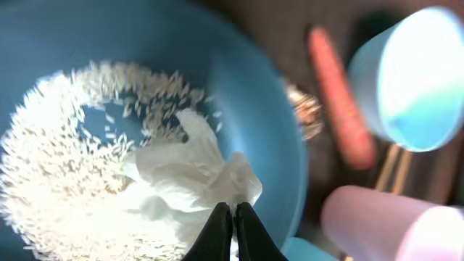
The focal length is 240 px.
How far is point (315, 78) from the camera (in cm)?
21.3
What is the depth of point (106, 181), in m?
0.151
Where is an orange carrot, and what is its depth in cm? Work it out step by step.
Position in the image: (353, 136)
Edge pixels: (317, 27), (364, 168)
Apparent size = sqrt((364 - 317)^2 + (168 - 27)^2) = 149 px
Real size ≈ 13.4 cm
Depth = focal length * real size / apparent size = 240 * 13.4 / 149 = 21.6 cm
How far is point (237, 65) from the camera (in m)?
0.152
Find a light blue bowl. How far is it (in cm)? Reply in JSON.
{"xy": [162, 33], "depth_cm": 14.4}
